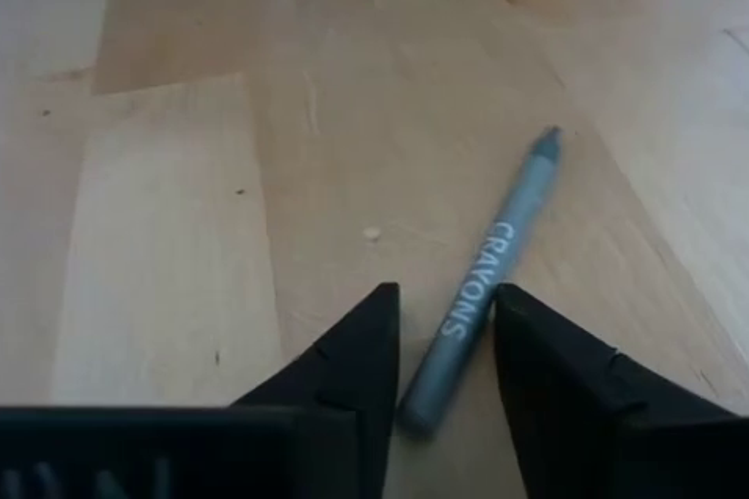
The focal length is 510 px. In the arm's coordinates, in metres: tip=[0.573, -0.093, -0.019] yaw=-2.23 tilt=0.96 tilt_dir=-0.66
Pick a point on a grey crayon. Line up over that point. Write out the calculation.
Grey crayon: pixel (488, 281)
Where the gripper would land: (451, 309)
Offset right in the image ≈ 0.007 m
Offset up in the image ≈ 0.001 m
Image right, in the arm's axes = (cos(yaw), sin(yaw)) = (cos(-2.23), sin(-2.23)) = (-0.612, -0.790)
Image up, in the arm's axes = (-sin(yaw), cos(yaw)) = (0.790, -0.612)
Move = offset right × image right + offset up × image up = 0.007 × (-0.612, -0.790) + 0.001 × (0.790, -0.612) = (-0.003, -0.006) m
New position = tip + move = (0.573, -0.093) + (-0.003, -0.006) = (0.570, -0.099) m
Length of the move = √((-0.003)² + (-0.006)²) = 0.007 m
Lined up before the move (within 0.02 m)? 0.007 < 0.02, so yes
